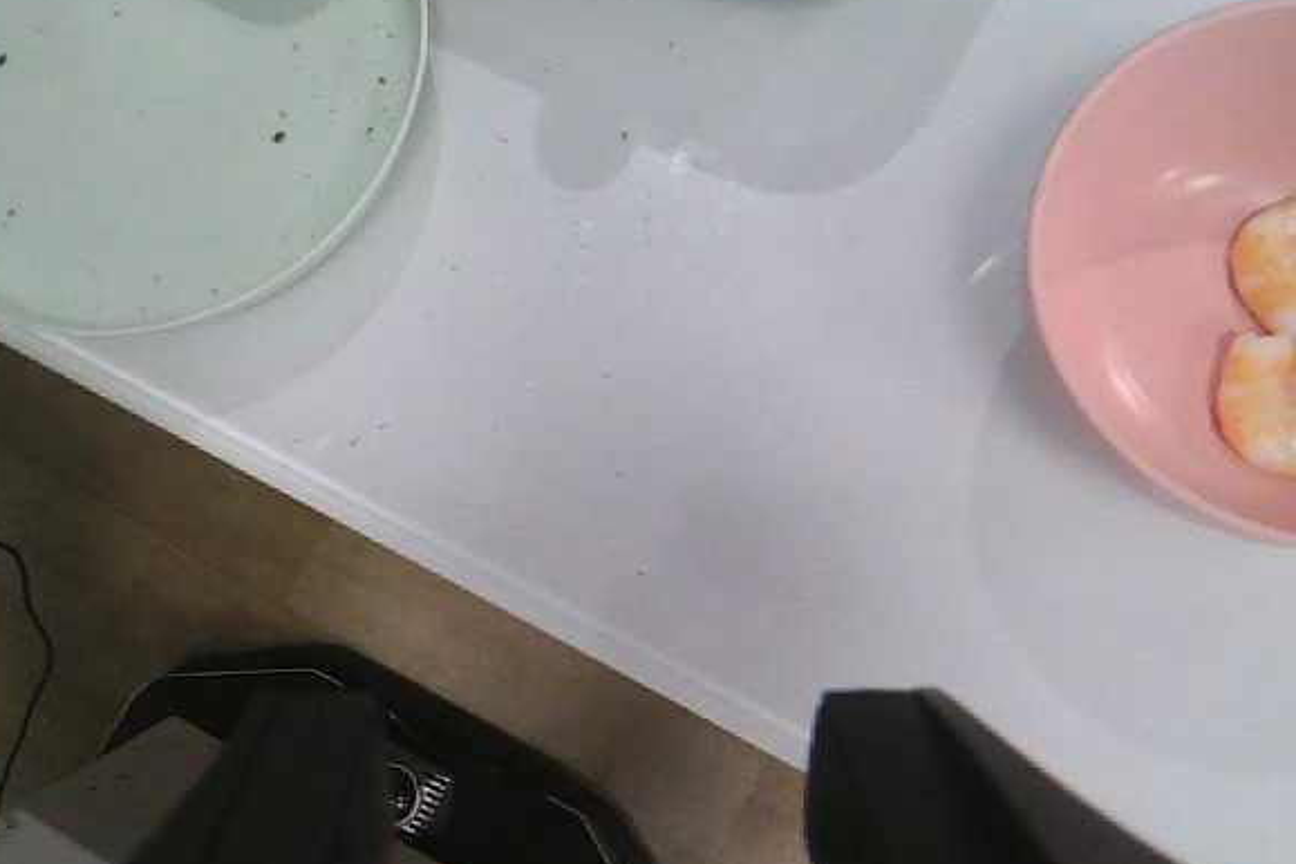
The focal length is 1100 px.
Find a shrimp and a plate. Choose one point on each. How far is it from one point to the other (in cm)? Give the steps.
Shrimp: pixel (1263, 247), depth ≈ 30.0 cm
Plate: pixel (110, 146), depth ≈ 35.5 cm
Gap across the image ≈ 33.7 cm
Depth gap = 35.5 - 30.0 = 5.5 cm
Distance = √(gap across the image² + depth gap²) = √(33.7² + 5.5²) = 34.1 cm
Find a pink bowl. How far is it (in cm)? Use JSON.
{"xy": [1178, 144], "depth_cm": 29.3}
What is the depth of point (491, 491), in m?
0.324
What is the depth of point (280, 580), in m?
1.127
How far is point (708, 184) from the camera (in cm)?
33.6
